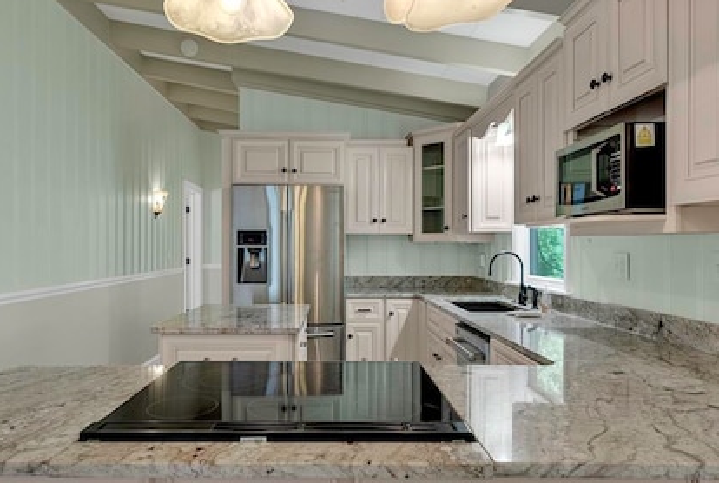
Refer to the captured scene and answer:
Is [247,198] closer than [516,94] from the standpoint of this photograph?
No

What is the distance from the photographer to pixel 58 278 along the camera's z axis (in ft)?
11.5

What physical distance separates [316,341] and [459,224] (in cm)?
153

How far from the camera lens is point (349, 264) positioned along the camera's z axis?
5.38 meters

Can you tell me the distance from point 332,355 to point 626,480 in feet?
12.1

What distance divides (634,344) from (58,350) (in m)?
3.29

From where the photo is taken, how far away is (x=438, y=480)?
105cm

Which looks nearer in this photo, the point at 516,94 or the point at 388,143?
the point at 516,94

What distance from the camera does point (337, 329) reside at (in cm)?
461

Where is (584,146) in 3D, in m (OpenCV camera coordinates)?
(0.84, -0.36, 2.10)

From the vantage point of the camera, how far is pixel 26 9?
3.13m

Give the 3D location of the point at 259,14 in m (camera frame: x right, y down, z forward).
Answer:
(-0.33, -0.75, 1.78)

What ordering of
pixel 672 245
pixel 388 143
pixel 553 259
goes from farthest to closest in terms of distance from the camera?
1. pixel 388 143
2. pixel 553 259
3. pixel 672 245

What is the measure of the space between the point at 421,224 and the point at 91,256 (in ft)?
9.11

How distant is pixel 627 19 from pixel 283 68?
124 inches

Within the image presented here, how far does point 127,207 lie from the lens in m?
4.80

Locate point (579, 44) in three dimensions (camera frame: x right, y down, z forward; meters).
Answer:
(0.91, -0.82, 2.32)

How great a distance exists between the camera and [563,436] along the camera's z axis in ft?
3.77

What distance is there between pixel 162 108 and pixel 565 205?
191 inches

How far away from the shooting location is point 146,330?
5.20 meters

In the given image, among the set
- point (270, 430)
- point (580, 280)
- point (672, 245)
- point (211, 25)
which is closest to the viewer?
point (270, 430)

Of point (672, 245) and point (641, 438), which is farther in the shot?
point (672, 245)

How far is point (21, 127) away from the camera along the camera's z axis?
10.1 feet
